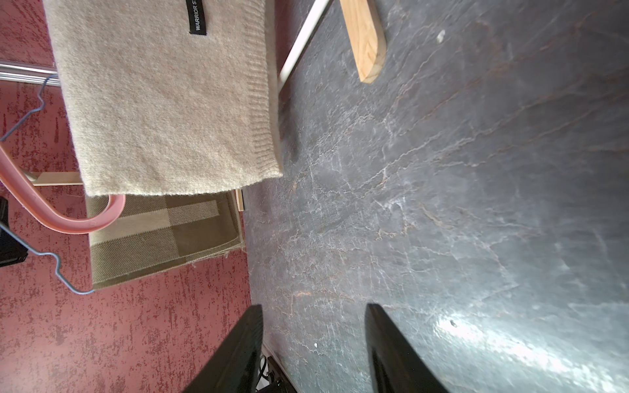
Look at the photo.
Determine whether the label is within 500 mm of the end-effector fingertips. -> yes
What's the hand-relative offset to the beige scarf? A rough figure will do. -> It needs 177 mm left, 61 mm up and 213 mm forward.
